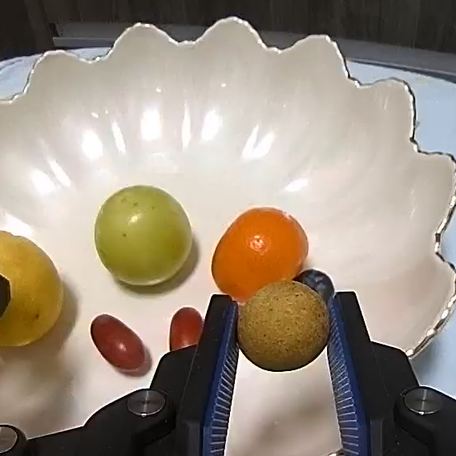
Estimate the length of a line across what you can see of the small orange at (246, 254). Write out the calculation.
True size: about 4.4 cm
Opposite edges: (211, 271), (302, 228)
Size in pixels = sqrt((302 - 211)^2 + (271 - 228)^2) = 101 px
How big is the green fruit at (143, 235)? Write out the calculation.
True size: about 4.7 cm
Opposite edges: (143, 185), (143, 284)
Size in pixels = 284 - 185 = 99 px
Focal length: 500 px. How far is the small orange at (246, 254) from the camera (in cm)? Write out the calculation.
Distance = focal length * true size / size in pixels = 500 * 4.4 / 101 = 21.8 cm
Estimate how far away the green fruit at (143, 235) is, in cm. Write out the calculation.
Distance = focal length * true size / size in pixels = 500 * 4.7 / 99 = 23.7 cm
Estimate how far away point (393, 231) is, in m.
0.22
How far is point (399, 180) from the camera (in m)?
0.23
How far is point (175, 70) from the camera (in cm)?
30.5
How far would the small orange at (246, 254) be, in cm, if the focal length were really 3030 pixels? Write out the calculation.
Distance = focal length * true size / size in pixels = 3030 * 4.4 / 101 = 132.0 cm
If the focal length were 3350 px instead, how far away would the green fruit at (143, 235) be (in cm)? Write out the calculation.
Distance = focal length * true size / size in pixels = 3350 * 4.7 / 99 = 159.0 cm
